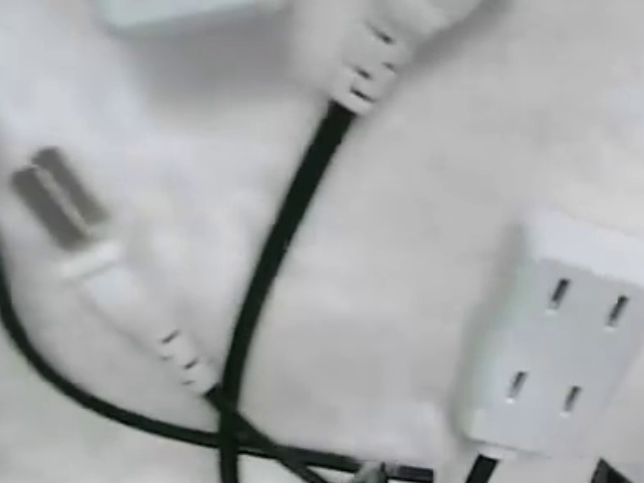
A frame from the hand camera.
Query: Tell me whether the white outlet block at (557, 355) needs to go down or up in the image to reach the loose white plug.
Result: up
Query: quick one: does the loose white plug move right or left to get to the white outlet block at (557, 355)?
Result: right
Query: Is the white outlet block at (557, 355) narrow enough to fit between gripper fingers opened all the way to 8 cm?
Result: Yes
